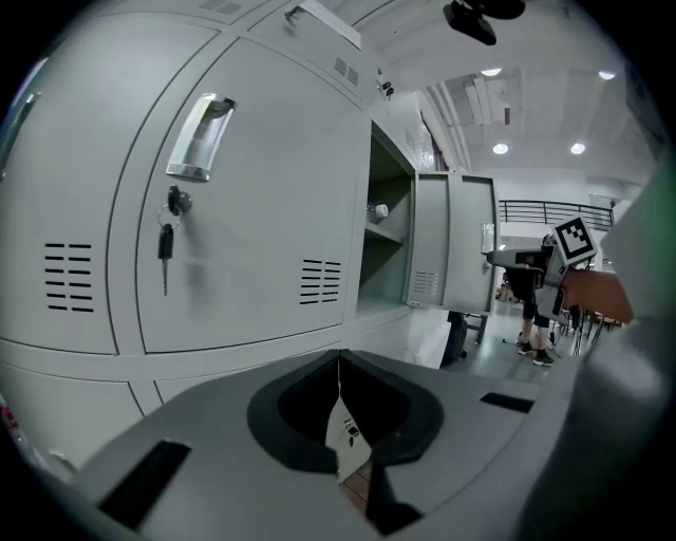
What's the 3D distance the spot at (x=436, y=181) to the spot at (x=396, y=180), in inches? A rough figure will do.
6in.
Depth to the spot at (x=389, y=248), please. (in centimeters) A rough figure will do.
55cm.
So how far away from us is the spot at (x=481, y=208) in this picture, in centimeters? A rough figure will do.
36cm.
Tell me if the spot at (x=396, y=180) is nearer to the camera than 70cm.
Yep.
